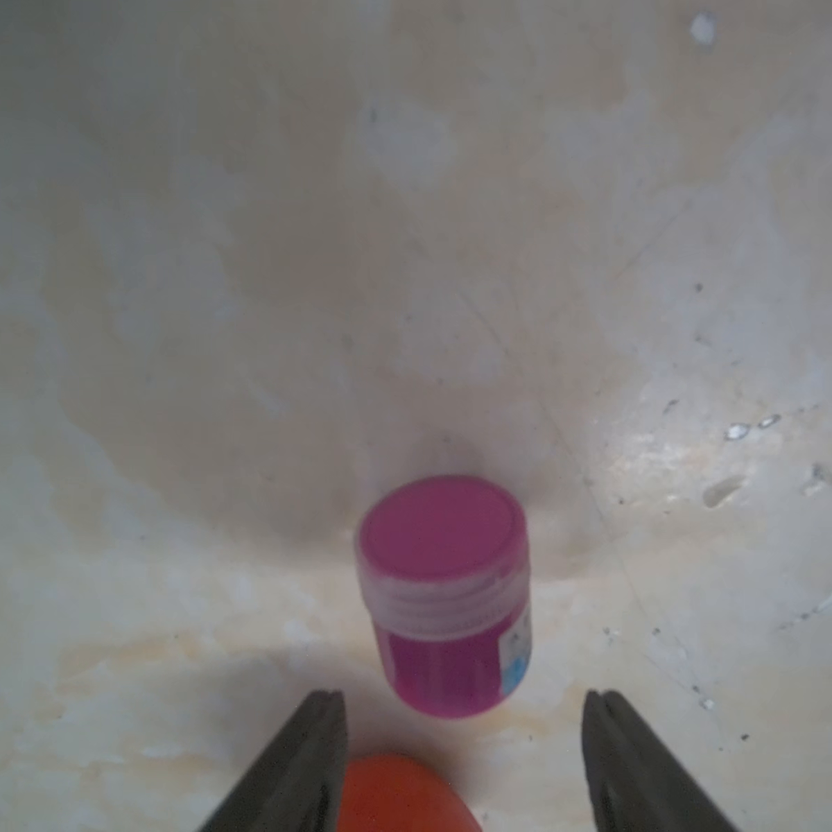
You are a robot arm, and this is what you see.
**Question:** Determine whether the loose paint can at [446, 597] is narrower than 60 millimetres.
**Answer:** yes

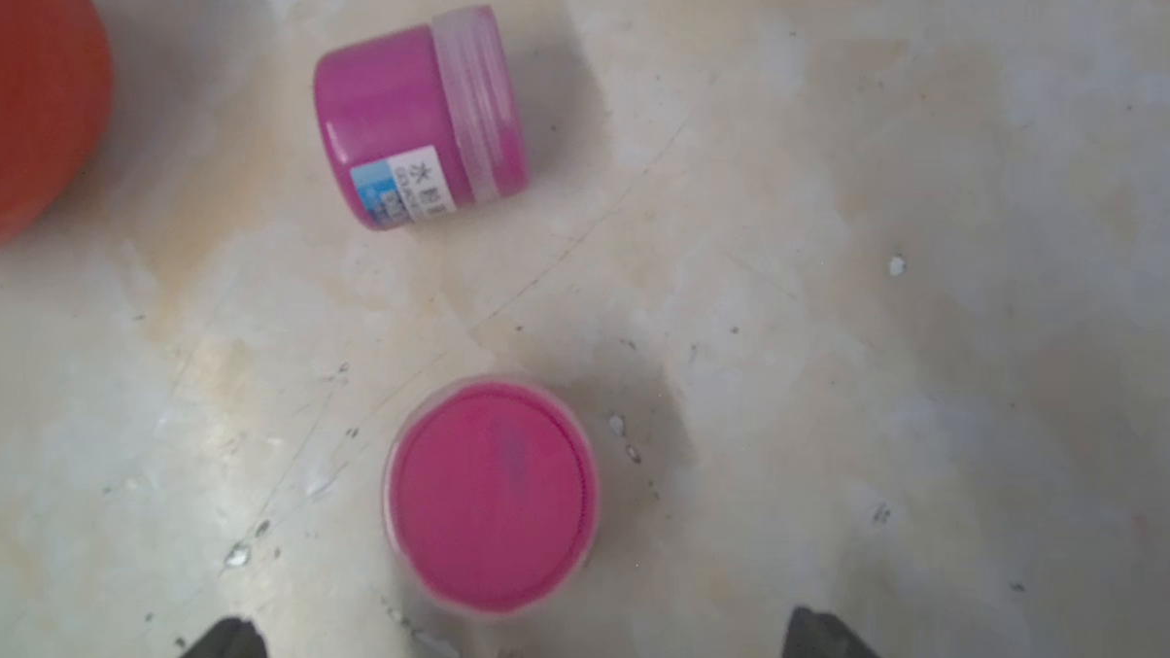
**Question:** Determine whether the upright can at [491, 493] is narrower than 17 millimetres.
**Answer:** no

